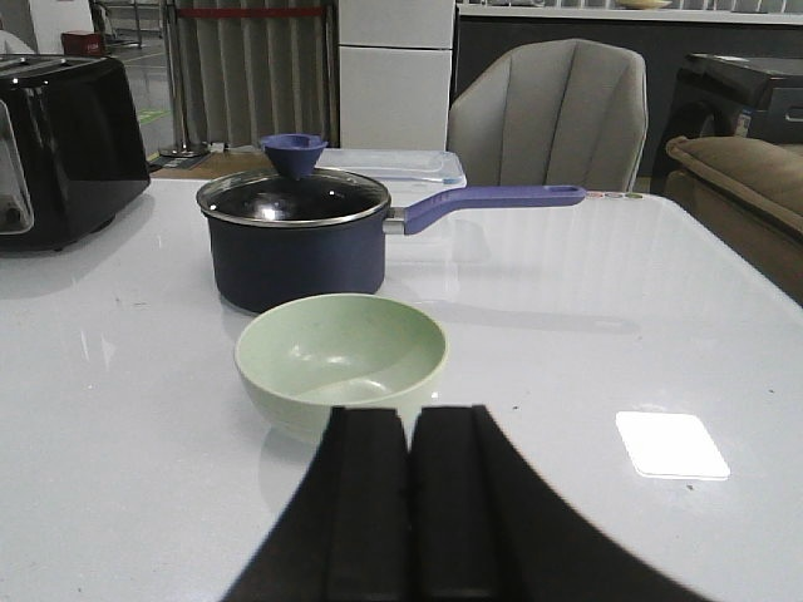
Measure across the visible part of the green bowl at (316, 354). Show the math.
Actual span ≈ 13.0 cm
Edge pixels: (242, 380), (447, 347)
Span in pixels = √((447 − 242)² + (380 − 347)²) = 208 px
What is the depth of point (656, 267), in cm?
66.9
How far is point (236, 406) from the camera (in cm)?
42.9
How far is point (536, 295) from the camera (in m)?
0.60
